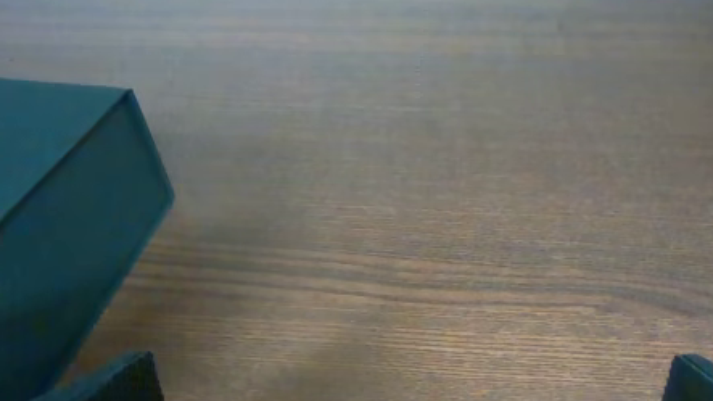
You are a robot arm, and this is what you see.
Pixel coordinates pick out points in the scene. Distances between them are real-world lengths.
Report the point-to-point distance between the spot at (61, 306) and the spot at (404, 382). 165 mm
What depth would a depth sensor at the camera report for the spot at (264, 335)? 272 mm
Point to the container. (13, 224)
